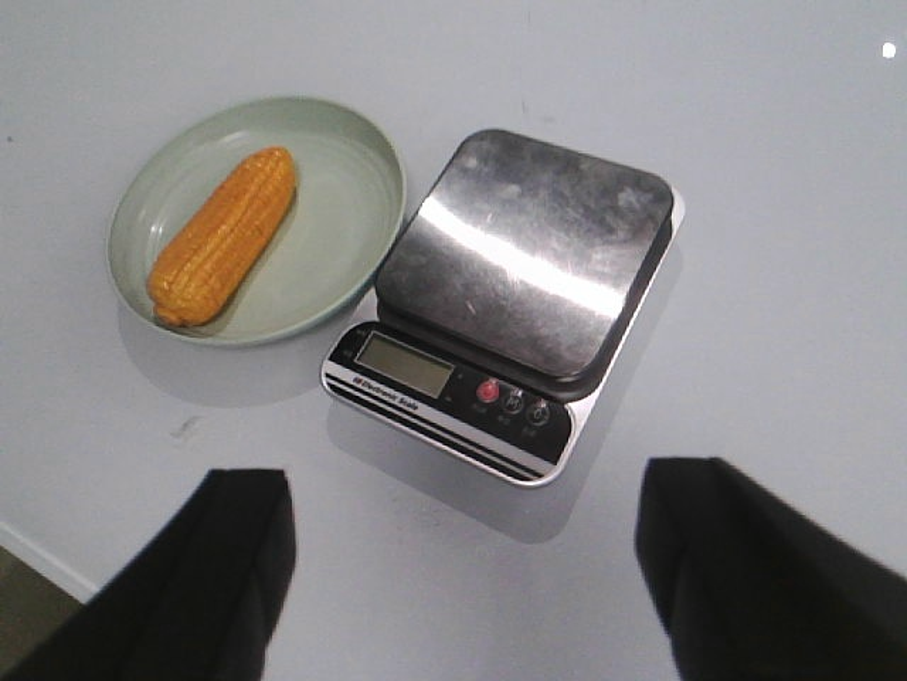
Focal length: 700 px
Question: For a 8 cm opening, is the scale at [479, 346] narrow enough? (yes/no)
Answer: No.

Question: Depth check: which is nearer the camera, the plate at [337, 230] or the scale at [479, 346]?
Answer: The scale.

